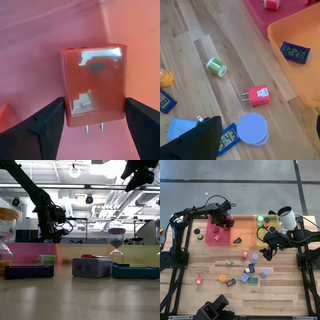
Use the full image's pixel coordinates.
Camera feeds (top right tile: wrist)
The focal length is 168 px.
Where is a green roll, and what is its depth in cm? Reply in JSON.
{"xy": [215, 67], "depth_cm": 36.0}
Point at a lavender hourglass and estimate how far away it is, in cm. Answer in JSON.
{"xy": [253, 128], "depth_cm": 23.7}
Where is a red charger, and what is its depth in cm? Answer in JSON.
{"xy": [258, 95], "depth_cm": 32.2}
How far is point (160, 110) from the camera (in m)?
0.357
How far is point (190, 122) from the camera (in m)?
0.326
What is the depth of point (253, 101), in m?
0.326
